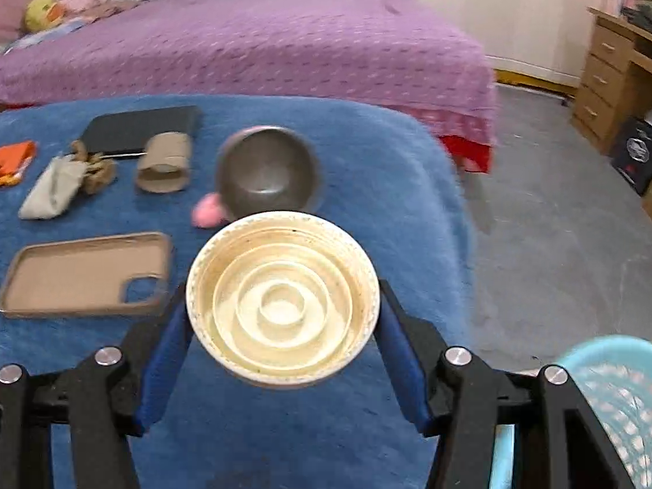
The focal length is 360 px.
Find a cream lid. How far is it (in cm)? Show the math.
Position in the image: (282, 299)
Opposite edges: (186, 299), (380, 299)
Size in pixels = 380 - 186 = 194 px
Real size ≈ 5.7 cm
Distance = focal length × real size / size in pixels = 360 × 5.7 / 194 = 10.6 cm
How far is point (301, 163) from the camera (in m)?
0.272
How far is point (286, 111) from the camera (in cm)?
40.9
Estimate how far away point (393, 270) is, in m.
0.232
